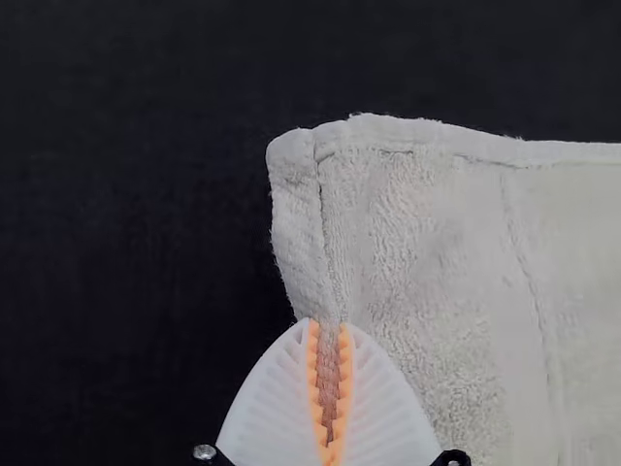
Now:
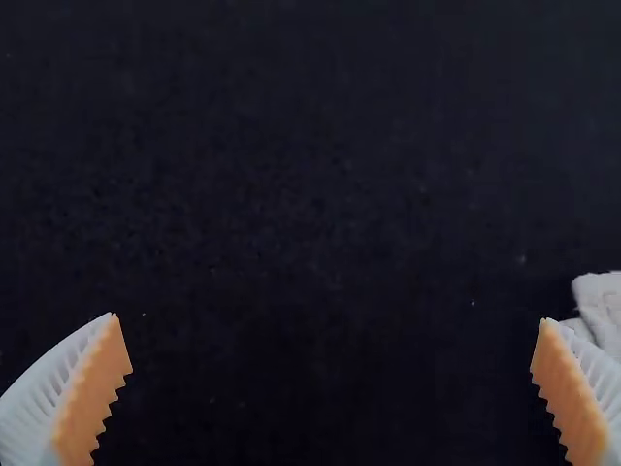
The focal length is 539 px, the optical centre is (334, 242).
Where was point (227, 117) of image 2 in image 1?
out of view
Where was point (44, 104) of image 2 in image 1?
out of view
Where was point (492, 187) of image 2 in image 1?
out of view
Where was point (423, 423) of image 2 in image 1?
out of view
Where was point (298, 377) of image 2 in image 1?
out of view
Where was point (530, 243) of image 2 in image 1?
out of view
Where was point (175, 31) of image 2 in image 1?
out of view
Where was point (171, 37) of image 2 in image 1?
out of view
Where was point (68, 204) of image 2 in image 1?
out of view
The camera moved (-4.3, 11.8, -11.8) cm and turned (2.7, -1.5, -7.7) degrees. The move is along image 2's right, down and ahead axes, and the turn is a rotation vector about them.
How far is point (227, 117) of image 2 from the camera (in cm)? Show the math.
Match in image 1: out of view, so can't triangulate
Depth ≈ 22.9 cm
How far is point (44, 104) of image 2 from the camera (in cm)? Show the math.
Match in image 1: out of view, so can't triangulate
Depth ≈ 21.2 cm
